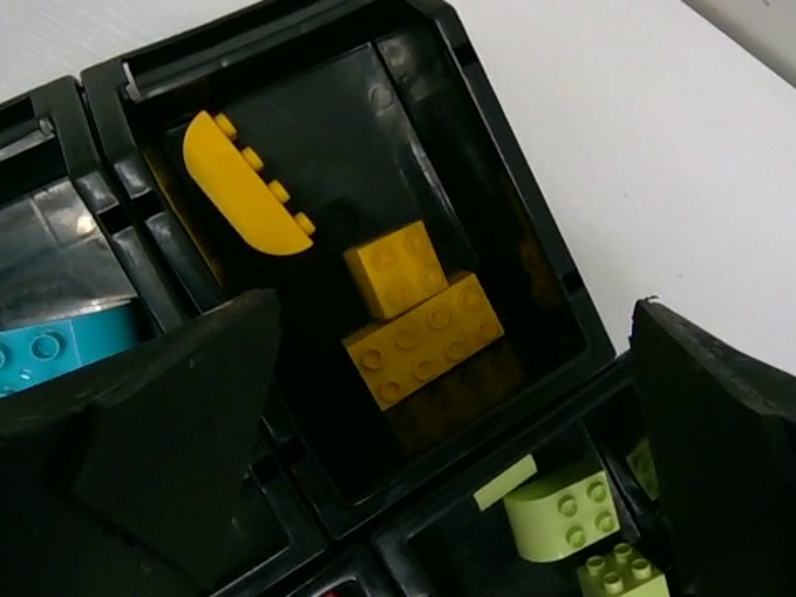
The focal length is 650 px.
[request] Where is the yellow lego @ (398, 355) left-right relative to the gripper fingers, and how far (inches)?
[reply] 1.1 to the left
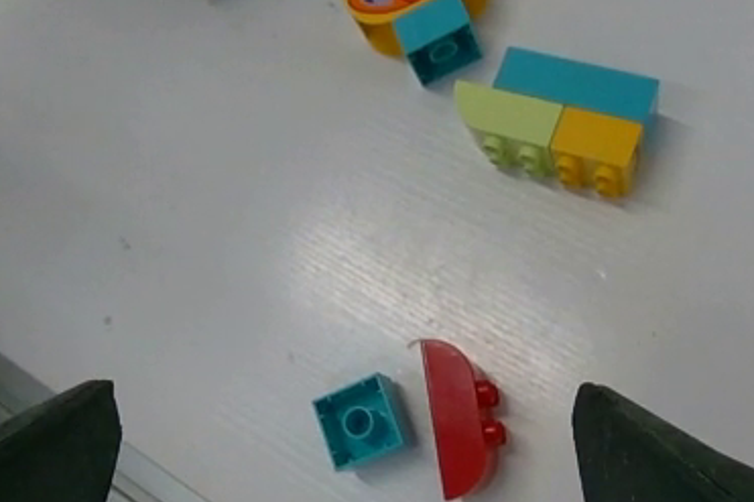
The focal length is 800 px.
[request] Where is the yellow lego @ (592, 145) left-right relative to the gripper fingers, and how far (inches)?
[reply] 3.6 to the right
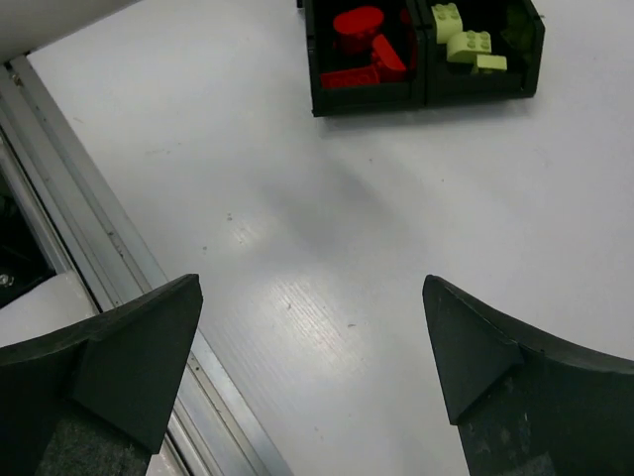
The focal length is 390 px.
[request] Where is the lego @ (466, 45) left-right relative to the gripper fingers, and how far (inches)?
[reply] 6.7 to the right
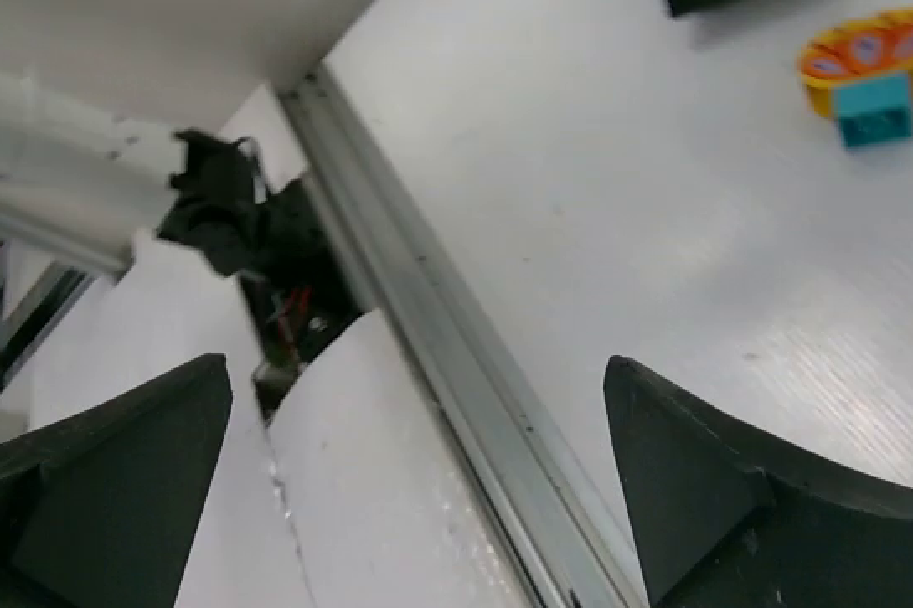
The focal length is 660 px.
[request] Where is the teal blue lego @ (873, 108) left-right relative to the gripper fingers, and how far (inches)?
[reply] 8.4 to the right
